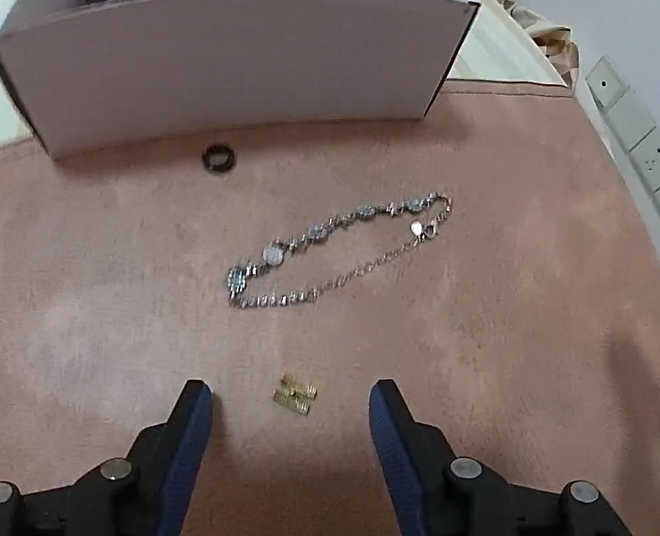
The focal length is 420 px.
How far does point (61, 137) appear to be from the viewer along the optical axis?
0.459 ft

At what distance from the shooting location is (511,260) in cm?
16.9

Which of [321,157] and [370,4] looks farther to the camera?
[321,157]

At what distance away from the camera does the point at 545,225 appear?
18.2 cm

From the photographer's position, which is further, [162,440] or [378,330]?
[378,330]

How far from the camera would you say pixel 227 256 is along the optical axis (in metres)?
0.146

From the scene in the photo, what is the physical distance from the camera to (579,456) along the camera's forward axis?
13.9cm

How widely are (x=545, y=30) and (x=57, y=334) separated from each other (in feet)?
2.675

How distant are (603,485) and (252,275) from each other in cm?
17.8

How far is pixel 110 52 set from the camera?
0.113 metres

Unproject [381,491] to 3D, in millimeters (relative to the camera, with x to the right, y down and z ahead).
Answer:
(19, 74, 122)

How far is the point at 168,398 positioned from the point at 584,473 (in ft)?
0.556

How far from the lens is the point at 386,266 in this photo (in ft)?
0.513

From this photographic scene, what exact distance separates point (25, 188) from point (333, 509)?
0.177 meters

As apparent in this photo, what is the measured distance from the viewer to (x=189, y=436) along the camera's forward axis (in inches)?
3.69

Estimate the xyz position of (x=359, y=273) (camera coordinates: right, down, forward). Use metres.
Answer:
(0.011, 0.002, 0.153)

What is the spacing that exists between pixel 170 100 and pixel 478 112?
0.159 m

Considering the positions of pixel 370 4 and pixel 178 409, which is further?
pixel 370 4

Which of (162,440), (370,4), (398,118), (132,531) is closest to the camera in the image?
(132,531)

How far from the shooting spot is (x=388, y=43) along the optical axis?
144 millimetres

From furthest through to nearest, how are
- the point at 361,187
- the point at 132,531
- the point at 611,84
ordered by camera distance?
the point at 611,84, the point at 361,187, the point at 132,531

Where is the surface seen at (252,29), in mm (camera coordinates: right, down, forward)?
(-25, -83, 124)

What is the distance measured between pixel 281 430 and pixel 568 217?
0.172 meters
